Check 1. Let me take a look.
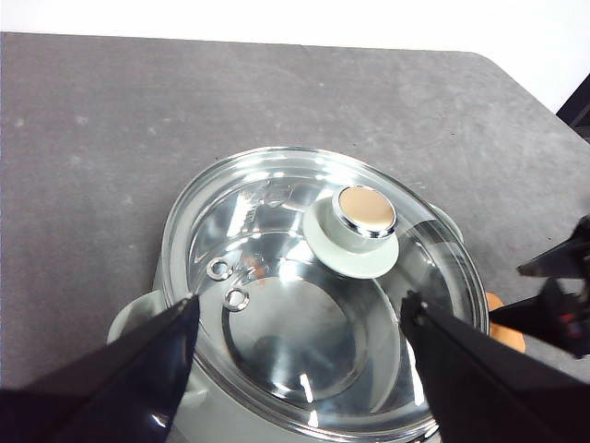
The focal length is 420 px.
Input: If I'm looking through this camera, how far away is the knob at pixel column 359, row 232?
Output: Somewhere near 256 mm.
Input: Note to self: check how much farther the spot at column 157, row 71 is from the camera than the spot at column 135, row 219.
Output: My estimate is 184 mm.
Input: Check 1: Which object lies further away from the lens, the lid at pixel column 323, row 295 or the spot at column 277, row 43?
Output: I think the spot at column 277, row 43.
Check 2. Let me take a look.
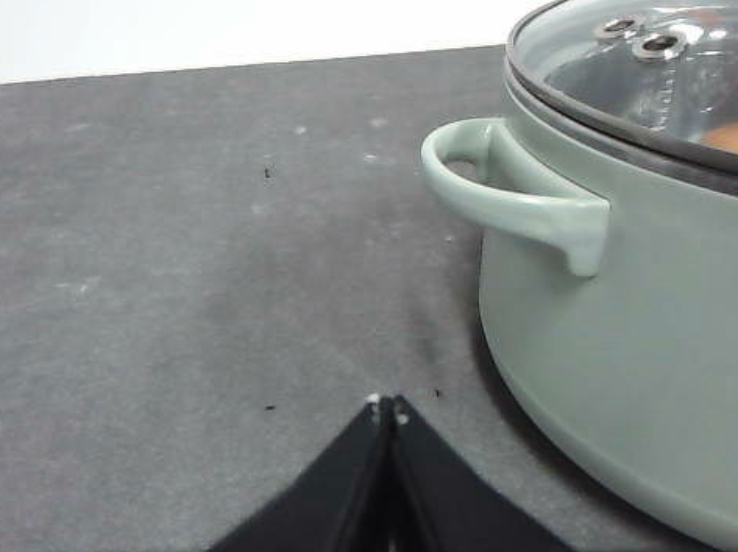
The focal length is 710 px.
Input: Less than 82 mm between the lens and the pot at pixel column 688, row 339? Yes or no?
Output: No
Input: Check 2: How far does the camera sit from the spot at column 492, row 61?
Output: Close to 711 mm.
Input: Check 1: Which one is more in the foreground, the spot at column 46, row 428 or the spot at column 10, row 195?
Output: Looks like the spot at column 46, row 428.
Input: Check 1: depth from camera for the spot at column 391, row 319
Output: Roughly 397 mm from the viewpoint.
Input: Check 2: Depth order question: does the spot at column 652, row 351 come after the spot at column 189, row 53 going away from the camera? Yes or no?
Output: No
